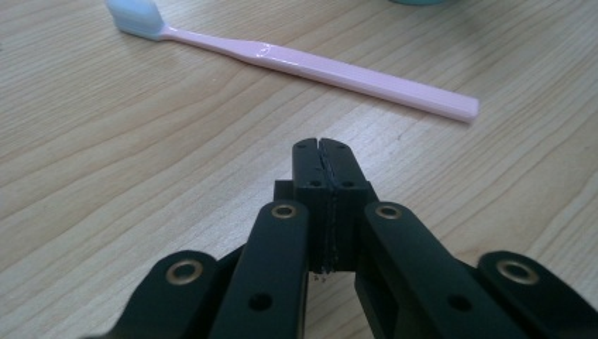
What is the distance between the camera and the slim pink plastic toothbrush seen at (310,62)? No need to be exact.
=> 15 centimetres
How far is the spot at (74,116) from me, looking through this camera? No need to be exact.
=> 14 centimetres
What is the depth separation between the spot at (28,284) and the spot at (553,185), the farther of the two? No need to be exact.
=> 2 centimetres
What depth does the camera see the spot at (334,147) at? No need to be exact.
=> 10 centimetres
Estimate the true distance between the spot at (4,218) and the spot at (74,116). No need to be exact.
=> 5 centimetres
